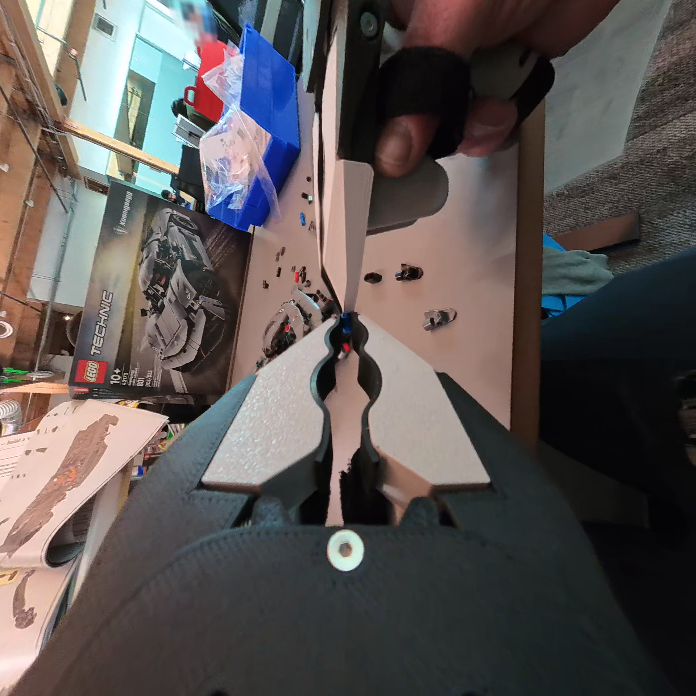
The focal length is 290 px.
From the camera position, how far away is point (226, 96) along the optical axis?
0.434 m

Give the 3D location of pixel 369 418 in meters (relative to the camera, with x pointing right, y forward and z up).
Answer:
(0.006, 0.079, -0.019)

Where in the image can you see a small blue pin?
(346,324)

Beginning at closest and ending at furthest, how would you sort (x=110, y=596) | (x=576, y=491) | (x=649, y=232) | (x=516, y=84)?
1. (x=110, y=596)
2. (x=516, y=84)
3. (x=576, y=491)
4. (x=649, y=232)

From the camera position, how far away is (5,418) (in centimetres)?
442.1

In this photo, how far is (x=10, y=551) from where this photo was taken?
35.9 centimetres

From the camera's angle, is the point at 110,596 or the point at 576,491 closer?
the point at 110,596

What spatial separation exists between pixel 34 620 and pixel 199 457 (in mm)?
508

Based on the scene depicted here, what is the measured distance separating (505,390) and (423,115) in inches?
5.13

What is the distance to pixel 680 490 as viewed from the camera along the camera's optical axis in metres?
0.212

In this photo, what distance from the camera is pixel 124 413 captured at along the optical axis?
1.603 ft

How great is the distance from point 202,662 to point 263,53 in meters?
0.759

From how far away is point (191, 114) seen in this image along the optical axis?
9.074 ft

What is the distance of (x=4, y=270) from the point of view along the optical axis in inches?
188.10

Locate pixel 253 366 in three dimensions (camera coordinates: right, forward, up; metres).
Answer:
(-0.168, 0.517, -0.033)

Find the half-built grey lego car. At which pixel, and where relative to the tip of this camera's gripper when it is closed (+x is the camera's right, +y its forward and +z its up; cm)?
[293,324], offset (-5.3, 13.1, 0.7)

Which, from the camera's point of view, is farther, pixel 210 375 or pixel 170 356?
pixel 210 375

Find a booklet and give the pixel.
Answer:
(75, 471)

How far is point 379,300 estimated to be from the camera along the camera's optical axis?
252mm

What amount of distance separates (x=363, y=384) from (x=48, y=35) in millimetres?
8292
